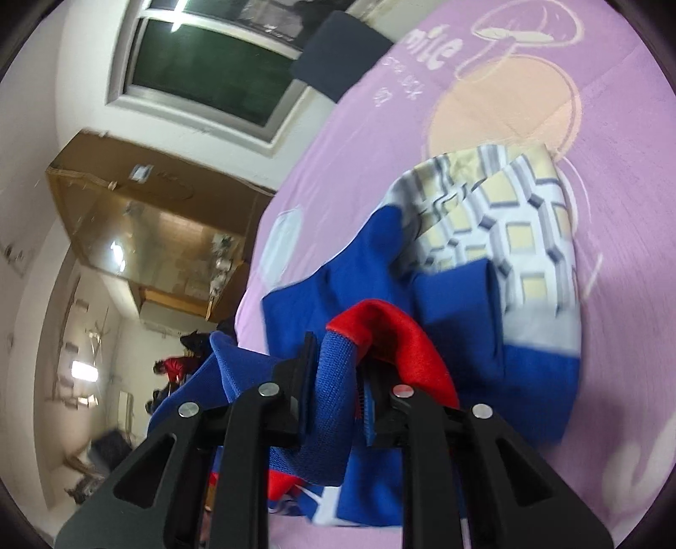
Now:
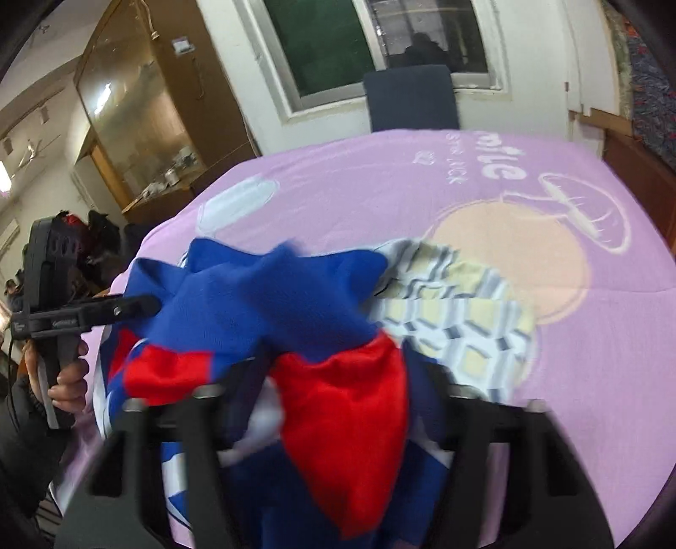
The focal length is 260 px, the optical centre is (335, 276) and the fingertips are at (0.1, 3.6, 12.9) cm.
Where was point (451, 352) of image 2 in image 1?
[495, 241]
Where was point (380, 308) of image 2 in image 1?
[422, 247]
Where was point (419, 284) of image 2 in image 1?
[440, 203]
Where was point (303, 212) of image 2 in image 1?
[330, 213]
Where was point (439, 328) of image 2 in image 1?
[474, 228]
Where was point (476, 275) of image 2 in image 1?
[474, 161]
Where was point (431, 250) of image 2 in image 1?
[426, 170]
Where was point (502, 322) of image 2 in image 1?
[521, 183]
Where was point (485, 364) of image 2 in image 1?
[530, 231]
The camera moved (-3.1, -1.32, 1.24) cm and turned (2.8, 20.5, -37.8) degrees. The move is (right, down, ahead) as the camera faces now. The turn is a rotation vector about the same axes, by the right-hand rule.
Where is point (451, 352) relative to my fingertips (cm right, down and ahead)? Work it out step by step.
Same point in image 1: (495, 241)
Lens distortion: too large to triangulate
Estimated depth ≈ 13.2 cm
Right of the camera ≈ 6.5 cm
Down from the camera ≈ 4.3 cm
Offset = (right, down, depth) - fingertips = (6.5, 4.3, 13.2) - (0.1, 3.6, 12.9) = (6.4, 0.7, 0.3) cm
Between the fingers? no
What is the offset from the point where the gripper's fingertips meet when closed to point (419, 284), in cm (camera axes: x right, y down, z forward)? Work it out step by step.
Same point in image 1: (440, 203)
Lens distortion: too large to triangulate
Estimated depth ≈ 17.3 cm
Right of the camera ≈ 5.8 cm
Down from the camera ≈ 0.5 cm
Offset = (right, down, depth) - fingertips = (5.8, 0.5, 17.3) - (0.1, 3.6, 12.9) = (5.7, -3.1, 4.4) cm
Between the fingers? no
